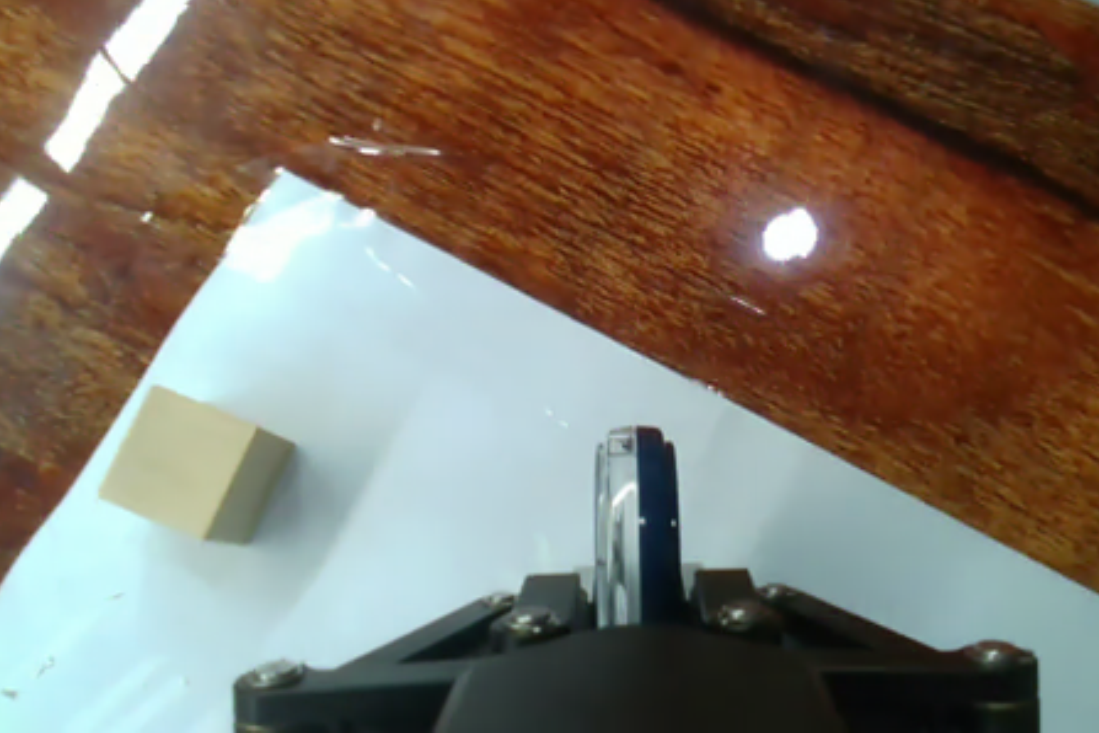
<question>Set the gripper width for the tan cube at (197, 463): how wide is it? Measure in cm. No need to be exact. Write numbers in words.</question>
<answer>Four centimetres</answer>
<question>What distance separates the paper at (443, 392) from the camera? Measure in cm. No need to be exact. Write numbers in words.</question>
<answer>Thirty-one centimetres</answer>
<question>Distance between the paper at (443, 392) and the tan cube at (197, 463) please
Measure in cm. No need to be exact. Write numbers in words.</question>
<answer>Seven centimetres</answer>
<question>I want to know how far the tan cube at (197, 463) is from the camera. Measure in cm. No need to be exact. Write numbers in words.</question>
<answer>Twenty-eight centimetres</answer>
